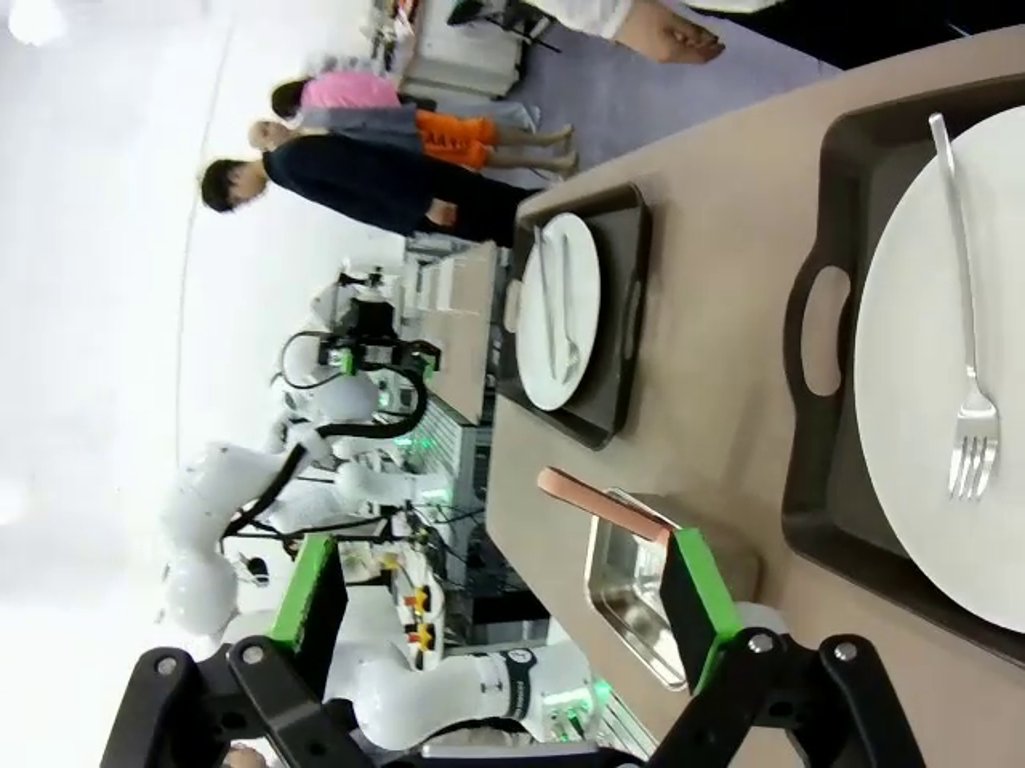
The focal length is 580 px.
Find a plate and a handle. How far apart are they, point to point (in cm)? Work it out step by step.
Plate: pixel (550, 392), depth ≈ 75.1 cm
Handle: pixel (945, 152), depth ≈ 23.4 cm
Offset across the image ≈ 22.9 cm
Depth offset = 75.1 - 23.4 = 51.7 cm
Total distance = sqrt(offset across the image^2 + depth offset^2) = sqrt(22.9^2 + 51.7^2) = 56.5 cm
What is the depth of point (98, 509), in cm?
423.4
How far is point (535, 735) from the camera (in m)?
0.878
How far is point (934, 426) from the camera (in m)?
0.261
